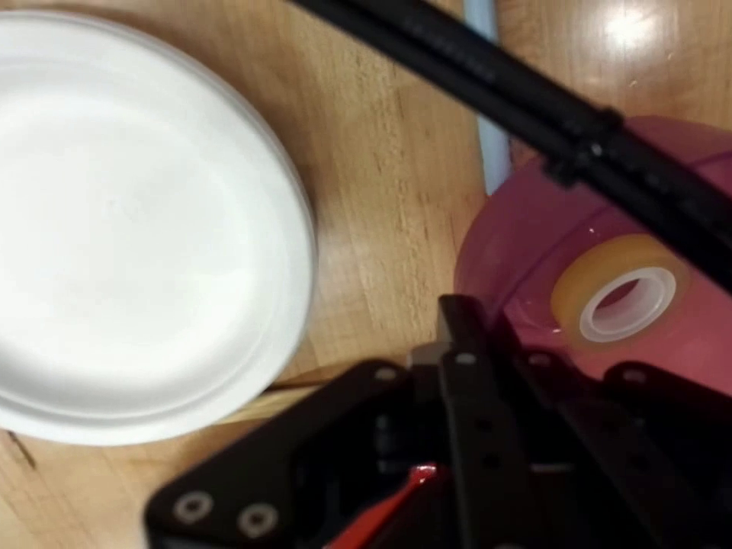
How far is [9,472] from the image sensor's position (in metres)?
0.258

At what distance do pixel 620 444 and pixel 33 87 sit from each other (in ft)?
0.598

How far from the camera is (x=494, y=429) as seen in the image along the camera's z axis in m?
0.094

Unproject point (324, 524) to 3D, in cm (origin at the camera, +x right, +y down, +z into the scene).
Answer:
(-0.7, 4.4, 9.8)

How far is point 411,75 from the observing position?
19.1 cm

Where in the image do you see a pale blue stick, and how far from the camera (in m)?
(494, 152), 0.202 m

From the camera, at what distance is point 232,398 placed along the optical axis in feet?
0.711

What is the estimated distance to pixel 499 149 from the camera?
0.200 meters

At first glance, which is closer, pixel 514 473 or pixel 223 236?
pixel 514 473

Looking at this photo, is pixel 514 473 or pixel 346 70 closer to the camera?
pixel 514 473

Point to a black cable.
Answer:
(682,194)

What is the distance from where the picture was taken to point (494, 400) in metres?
0.104

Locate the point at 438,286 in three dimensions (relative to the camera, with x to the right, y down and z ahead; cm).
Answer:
(3.0, 0.5, 22.9)

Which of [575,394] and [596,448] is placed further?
[575,394]

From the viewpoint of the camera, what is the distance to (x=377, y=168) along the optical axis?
205 mm

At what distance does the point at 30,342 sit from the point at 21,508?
0.110 m

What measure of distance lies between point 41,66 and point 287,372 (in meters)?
0.143

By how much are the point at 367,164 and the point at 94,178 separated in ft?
0.305

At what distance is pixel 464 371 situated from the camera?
12.0cm
